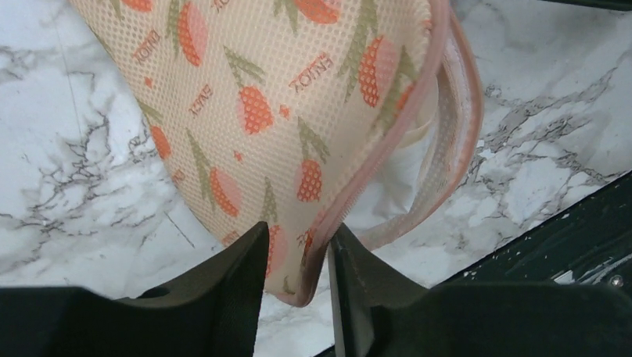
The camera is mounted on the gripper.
**Question:** What's the distance from my viewpoint to pixel (238, 276) in millimetres?
**Answer:** 95 millimetres

**Question:** I'd like the distance from the camera to pixel (307, 181). (in millimetres)
**Answer:** 153 millimetres

**Question:** Figure out whether pixel (8, 101) or pixel (522, 244) is nearer the camera.
**Answer:** pixel (8, 101)

**Question:** Tell me how far into the scene pixel (0, 138) sits, measured from the camera. (in millimetres)
**Answer:** 208 millimetres

**Question:** depth from camera for pixel (107, 50)
(in millimetres)
**Answer:** 198 millimetres

**Question:** I want to know how far pixel (67, 133) is from the camera. (in millimetres)
**Answer:** 212 millimetres

**Question:** what is distance between pixel (107, 50) and pixel (8, 101)
(in millimetres)
**Answer:** 72 millimetres

